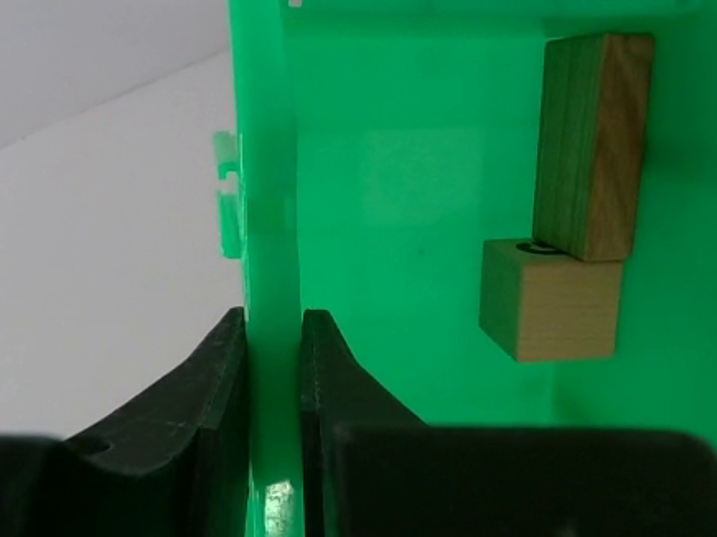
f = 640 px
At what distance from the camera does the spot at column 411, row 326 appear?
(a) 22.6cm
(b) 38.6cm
a
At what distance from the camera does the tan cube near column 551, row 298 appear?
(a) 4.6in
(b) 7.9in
b
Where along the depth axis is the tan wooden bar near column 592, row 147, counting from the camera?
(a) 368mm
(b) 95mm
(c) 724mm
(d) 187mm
d
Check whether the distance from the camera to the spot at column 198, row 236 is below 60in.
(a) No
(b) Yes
b
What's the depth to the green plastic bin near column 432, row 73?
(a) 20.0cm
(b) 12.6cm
a
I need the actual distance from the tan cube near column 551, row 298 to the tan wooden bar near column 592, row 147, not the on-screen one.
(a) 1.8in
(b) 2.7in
a
